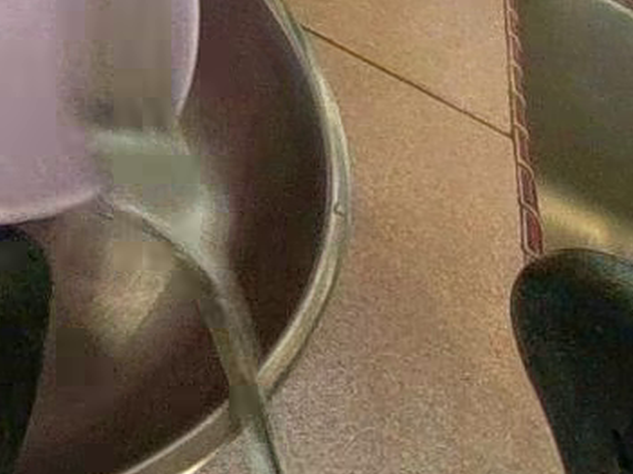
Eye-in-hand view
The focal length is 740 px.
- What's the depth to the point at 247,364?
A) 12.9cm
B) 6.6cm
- A
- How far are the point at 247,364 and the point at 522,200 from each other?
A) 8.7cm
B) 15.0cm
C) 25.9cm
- B
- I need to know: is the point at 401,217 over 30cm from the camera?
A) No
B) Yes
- A
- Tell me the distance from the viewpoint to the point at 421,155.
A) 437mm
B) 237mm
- B
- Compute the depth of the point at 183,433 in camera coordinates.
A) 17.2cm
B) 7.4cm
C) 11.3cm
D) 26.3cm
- C
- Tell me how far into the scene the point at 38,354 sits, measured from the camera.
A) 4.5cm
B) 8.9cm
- B
